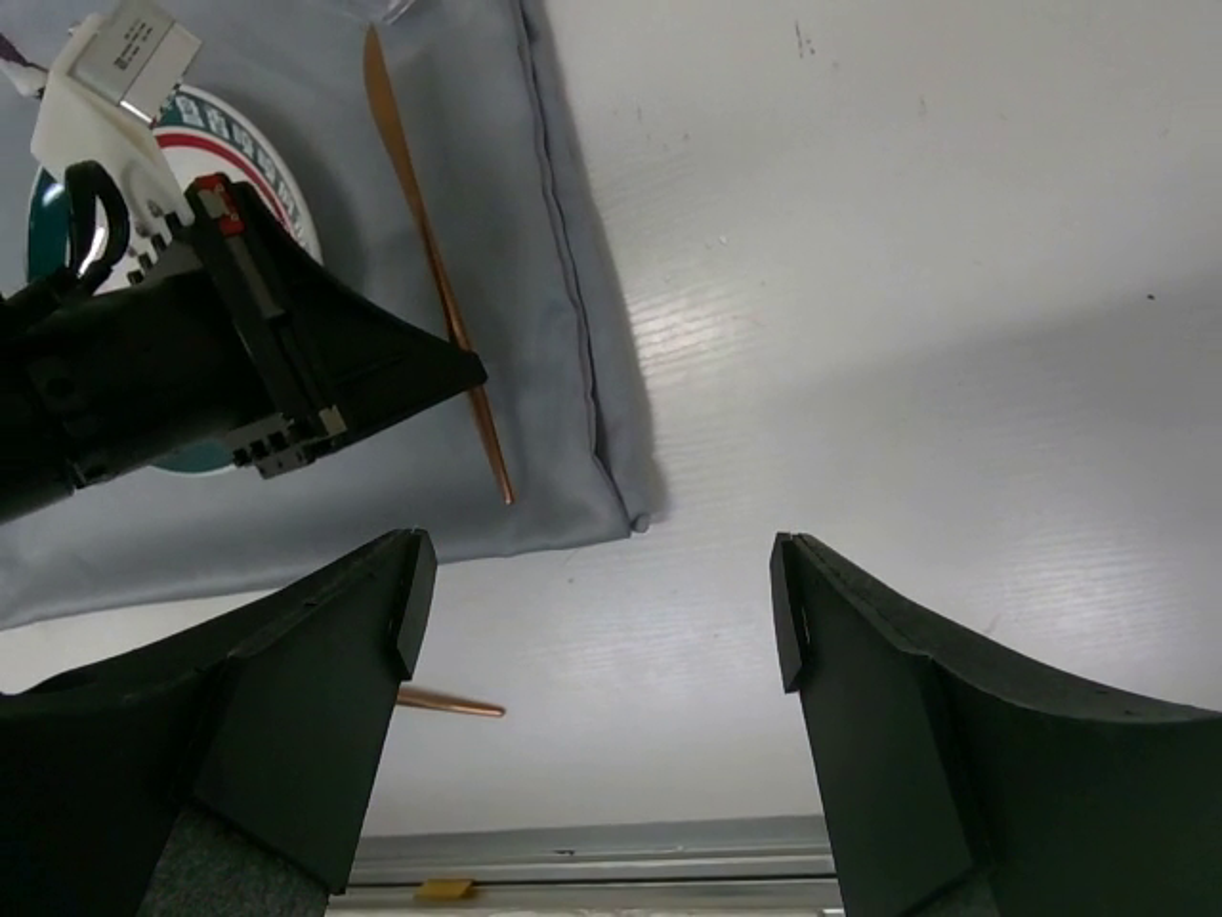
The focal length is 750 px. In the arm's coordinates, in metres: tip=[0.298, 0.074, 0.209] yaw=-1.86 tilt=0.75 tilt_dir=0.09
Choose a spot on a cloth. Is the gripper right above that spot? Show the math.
Cloth: pixel (149, 535)
Where the gripper would land: (762, 422)
Error right in the picture ≈ -0.364 m
Error up in the picture ≈ -0.085 m
Picture right, in the arm's axes = (cos(yaw), sin(yaw)) = (cos(-1.86), sin(-1.86)) = (-0.285, -0.958)
Picture up, in the arm's axes = (-sin(yaw), cos(yaw)) = (0.958, -0.285)
Move = error right × picture right + error up × picture up = -0.364 × (-0.285, -0.958) + (-0.085) × (0.958, -0.285) = (0.022, 0.373) m
New position = tip + move = (0.298, 0.074) + (0.022, 0.373) = (0.320, 0.447) m
Length of the move = √(0.022² + 0.373²) = 0.374 m
Lined up (within 0.02 m)? 0.374 ≥ 0.02, so no
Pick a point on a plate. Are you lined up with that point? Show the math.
Plate: pixel (205, 138)
Where the gripper would land: (762, 422)
Error right in the picture ≈ -0.279 m
Error up in the picture ≈ 0.134 m
Picture right, in the arm's axes = (cos(yaw), sin(yaw)) = (cos(-1.86), sin(-1.86)) = (-0.285, -0.958)
Picture up, in the arm's axes = (-sin(yaw), cos(yaw)) = (0.958, -0.285)
Move = error right × picture right + error up × picture up = -0.279 × (-0.285, -0.958) + 0.134 × (0.958, -0.285) = (0.208, 0.229) m
New position = tip + move = (0.298, 0.074) + (0.208, 0.229) = (0.506, 0.303) m
Length of the move = √(0.208² + 0.229²) = 0.309 m
Lined up (within 0.02 m)? 0.309 ≥ 0.02, so no
